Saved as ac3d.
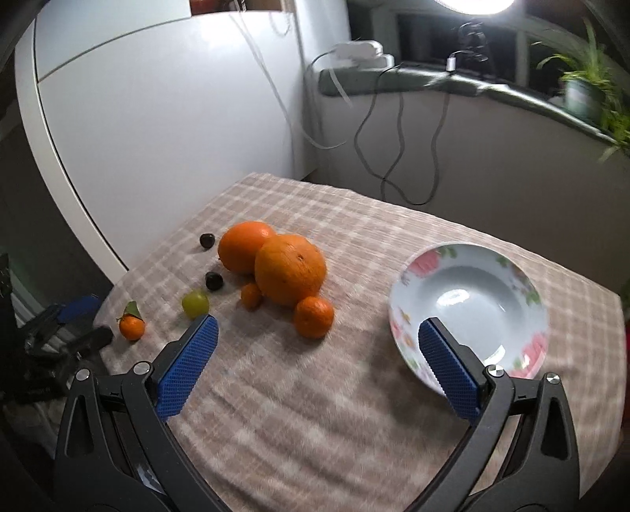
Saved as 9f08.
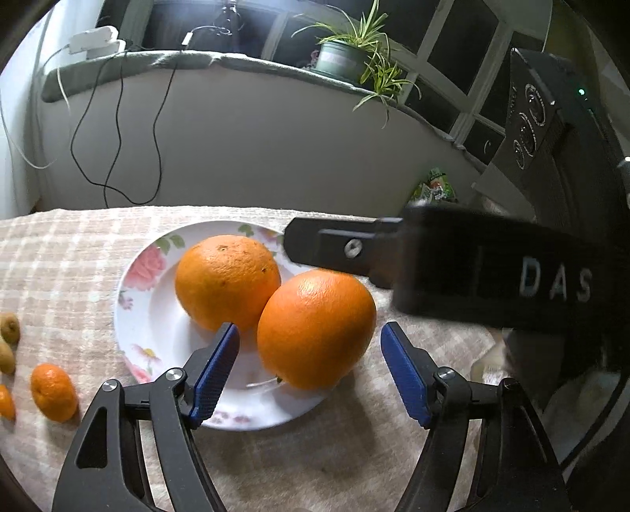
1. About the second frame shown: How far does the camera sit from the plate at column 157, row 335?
13.8 cm
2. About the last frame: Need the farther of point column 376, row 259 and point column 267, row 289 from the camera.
point column 267, row 289
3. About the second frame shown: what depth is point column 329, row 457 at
12.7 cm
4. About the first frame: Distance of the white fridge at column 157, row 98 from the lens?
29.7 cm
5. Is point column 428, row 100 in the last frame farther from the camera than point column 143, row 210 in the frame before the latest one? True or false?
true
